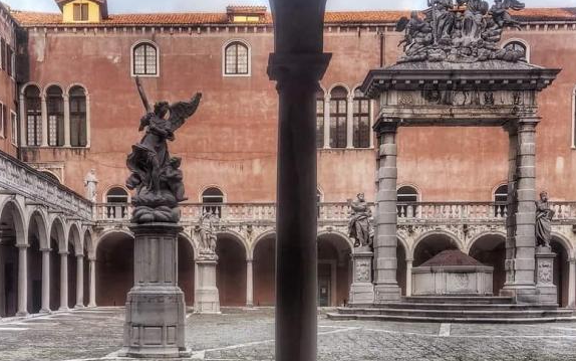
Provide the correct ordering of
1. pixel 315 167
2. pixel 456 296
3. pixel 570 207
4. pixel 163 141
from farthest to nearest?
pixel 570 207, pixel 456 296, pixel 163 141, pixel 315 167

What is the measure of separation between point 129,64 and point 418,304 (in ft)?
77.7

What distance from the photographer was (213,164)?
39.8 meters

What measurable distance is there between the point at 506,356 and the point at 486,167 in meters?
27.5

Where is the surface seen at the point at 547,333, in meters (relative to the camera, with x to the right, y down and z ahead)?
(5.68, 3.34, 17.31)

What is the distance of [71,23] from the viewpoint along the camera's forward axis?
131 feet

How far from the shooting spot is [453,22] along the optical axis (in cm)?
2194

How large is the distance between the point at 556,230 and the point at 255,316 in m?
15.4

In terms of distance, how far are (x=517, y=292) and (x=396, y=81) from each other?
6637mm

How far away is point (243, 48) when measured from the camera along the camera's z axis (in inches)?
1572

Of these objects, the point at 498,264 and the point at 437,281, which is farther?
the point at 498,264

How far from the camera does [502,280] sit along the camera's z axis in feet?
125

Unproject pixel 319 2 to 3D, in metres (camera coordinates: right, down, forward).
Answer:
(0.24, -1.32, 5.86)

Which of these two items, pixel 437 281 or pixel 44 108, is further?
pixel 44 108

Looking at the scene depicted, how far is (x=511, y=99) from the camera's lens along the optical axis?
21969 millimetres

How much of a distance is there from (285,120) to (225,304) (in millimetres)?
33562

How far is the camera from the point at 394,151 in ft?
73.7

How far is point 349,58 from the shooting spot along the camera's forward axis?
130 feet

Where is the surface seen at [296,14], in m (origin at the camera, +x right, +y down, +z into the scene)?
(0.06, -1.23, 5.82)

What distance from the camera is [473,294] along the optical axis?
75.8 feet

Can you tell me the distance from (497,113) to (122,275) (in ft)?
75.3

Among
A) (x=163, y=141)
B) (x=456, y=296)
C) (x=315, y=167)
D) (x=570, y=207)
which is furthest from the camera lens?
(x=570, y=207)

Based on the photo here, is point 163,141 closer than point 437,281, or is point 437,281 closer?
point 163,141
